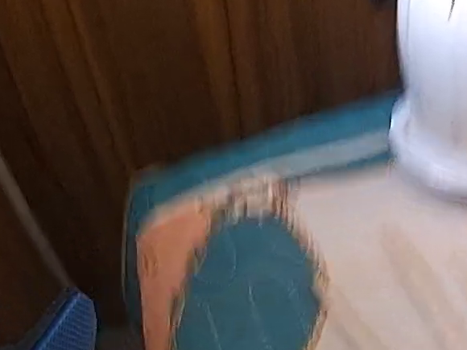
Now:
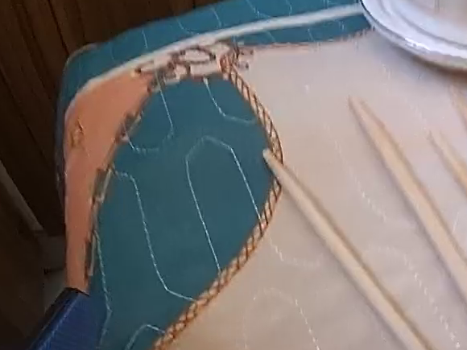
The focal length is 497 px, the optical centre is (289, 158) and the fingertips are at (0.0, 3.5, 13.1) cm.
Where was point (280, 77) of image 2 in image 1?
[324, 212]
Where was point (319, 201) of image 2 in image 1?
[359, 317]
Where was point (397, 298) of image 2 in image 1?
out of view
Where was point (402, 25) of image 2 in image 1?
[426, 162]
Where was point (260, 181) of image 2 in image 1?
[310, 305]
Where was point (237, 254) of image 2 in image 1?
out of view
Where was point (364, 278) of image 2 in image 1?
out of view
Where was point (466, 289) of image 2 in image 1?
out of view
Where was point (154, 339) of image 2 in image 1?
out of view
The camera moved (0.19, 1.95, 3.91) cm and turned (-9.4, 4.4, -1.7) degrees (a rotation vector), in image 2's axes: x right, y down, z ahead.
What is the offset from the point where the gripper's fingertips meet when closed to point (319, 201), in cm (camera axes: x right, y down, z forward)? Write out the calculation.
In image 1: (359, 317)
Lens distortion: too large to triangulate
Depth: about 17.2 cm
Right of the camera = (x - centre x) * depth / focal length = (319 - 289) * 17.2 / 497 = 1.0 cm
Down from the camera = (y - centre y) * depth / focal length = (201 - 158) * 17.2 / 497 = 1.5 cm
Offset = (right, down, depth) - fingertips = (1.0, 1.5, 17.2) - (0.0, 3.5, 13.1) = (1.0, -2.0, 4.1) cm
Would closing now pinch that exact spot? no
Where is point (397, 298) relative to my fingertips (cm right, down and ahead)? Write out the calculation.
In image 1: out of view, so can't triangulate
Depth: about 14.6 cm
Right of the camera: about 3.3 cm
Down from the camera: about 4.3 cm
Offset = (right, down, depth) - fingertips = (3.3, 4.3, 14.6) - (0.0, 3.5, 13.1) = (3.3, 0.8, 1.5) cm
Would closing now pinch that exact spot? maybe
